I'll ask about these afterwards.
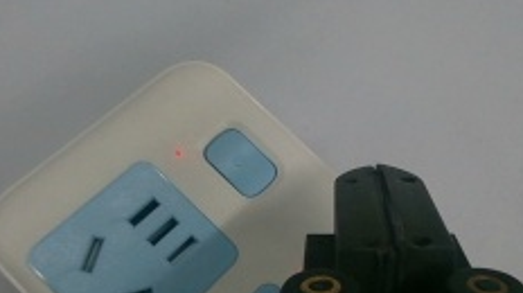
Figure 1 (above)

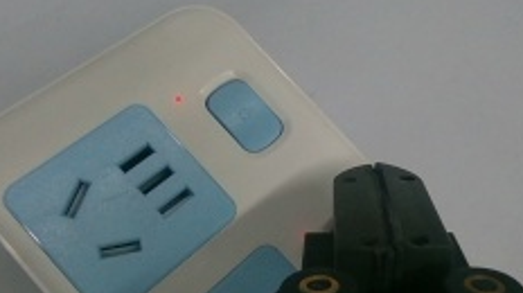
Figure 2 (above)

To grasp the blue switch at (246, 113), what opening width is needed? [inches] 0.4 inches
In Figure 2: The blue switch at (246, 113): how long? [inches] 0.7 inches
